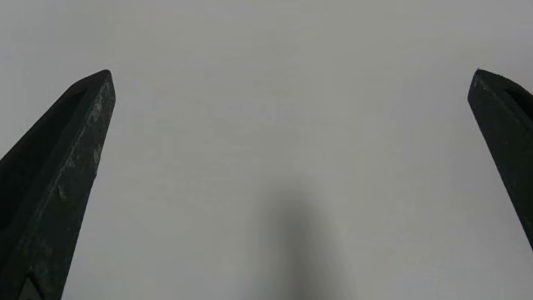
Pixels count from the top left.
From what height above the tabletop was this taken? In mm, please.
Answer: 167
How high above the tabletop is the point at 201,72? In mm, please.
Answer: 0
